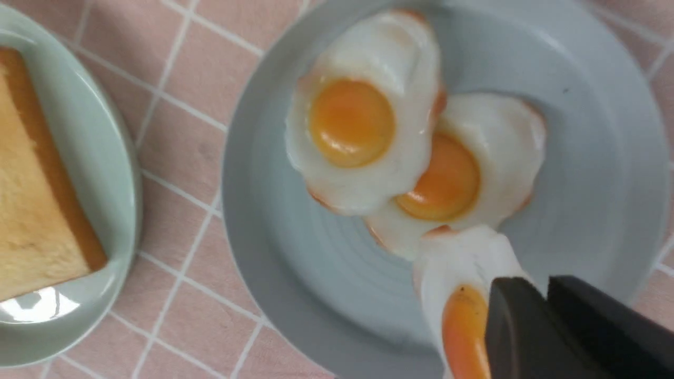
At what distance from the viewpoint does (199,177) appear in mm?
242

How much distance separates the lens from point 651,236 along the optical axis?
19.9 cm

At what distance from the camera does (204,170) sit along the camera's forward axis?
0.241 m

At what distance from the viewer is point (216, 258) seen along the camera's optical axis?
0.812 feet

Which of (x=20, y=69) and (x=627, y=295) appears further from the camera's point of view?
(x=20, y=69)

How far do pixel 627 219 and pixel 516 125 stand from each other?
0.204 feet

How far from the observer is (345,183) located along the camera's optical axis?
21.7 centimetres

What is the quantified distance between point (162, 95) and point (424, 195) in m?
0.137

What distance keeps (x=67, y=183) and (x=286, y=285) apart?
12.2 cm

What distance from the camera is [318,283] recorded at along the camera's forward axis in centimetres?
24.0

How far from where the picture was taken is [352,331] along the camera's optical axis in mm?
238

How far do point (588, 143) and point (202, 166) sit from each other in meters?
0.181

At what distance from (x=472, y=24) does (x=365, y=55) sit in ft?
0.158

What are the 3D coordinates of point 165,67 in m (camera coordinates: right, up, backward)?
(-0.089, 0.064, -0.234)

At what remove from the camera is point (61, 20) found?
0.778 ft

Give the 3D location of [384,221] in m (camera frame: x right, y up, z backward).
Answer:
(0.017, -0.011, -0.223)

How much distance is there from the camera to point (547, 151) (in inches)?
8.43

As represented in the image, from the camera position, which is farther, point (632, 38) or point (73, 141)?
point (73, 141)

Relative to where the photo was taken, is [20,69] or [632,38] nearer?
[632,38]

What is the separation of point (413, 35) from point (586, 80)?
0.076 metres

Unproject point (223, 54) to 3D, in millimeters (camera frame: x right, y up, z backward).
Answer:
(-59, 69, -229)
